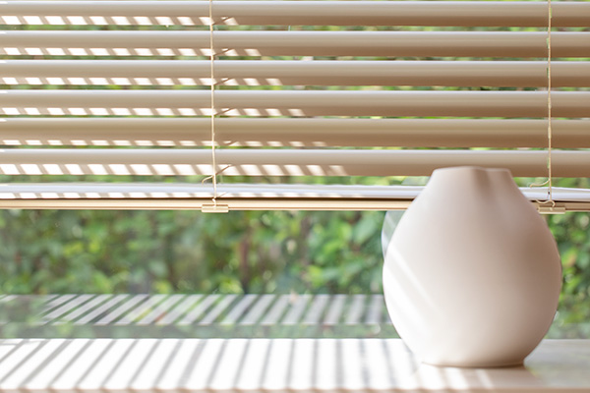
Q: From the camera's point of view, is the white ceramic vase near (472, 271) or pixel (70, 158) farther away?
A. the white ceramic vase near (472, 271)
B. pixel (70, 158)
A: B
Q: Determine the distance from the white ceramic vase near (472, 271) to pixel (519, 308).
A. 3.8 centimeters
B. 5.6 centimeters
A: B
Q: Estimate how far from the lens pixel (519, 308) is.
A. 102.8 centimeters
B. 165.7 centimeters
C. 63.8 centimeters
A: A
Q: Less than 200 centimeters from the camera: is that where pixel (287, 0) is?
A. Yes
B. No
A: A
